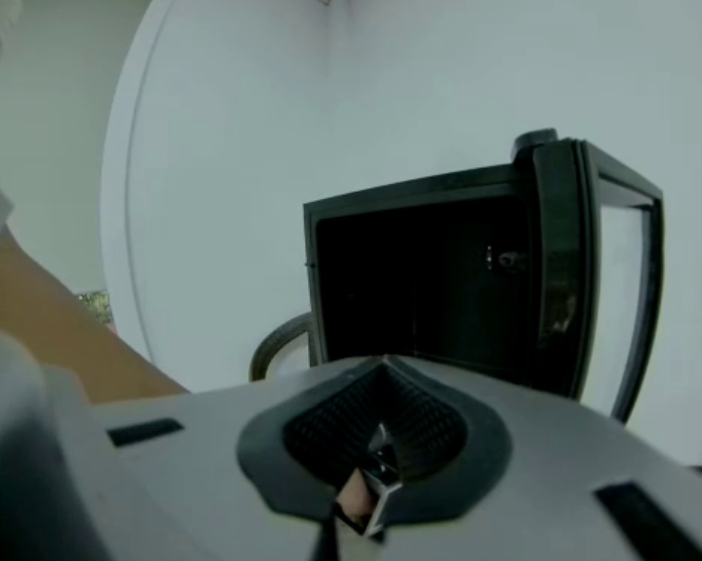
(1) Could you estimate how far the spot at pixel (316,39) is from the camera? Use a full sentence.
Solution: The estimated depth of the spot at pixel (316,39) from the camera is 90.6cm.
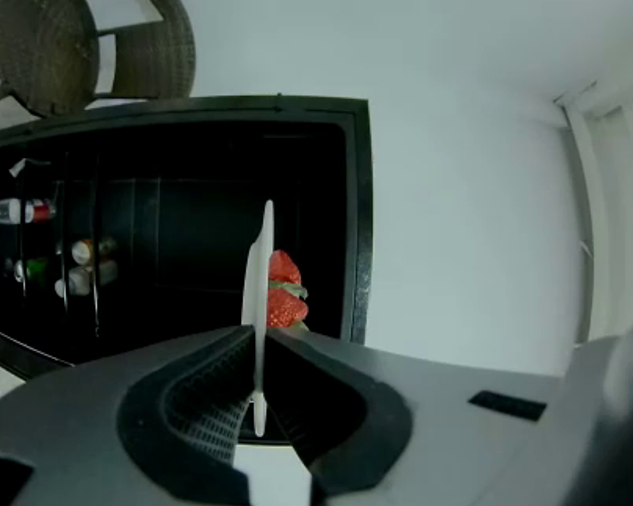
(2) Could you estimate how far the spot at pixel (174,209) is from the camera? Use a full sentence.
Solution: The estimated depth of the spot at pixel (174,209) from the camera is 48.8cm.
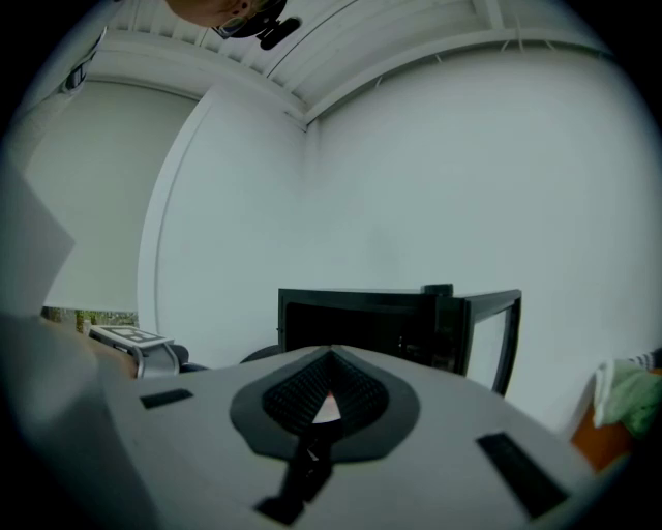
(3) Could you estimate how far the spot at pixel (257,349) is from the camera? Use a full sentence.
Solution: The estimated depth of the spot at pixel (257,349) from the camera is 88.2cm.
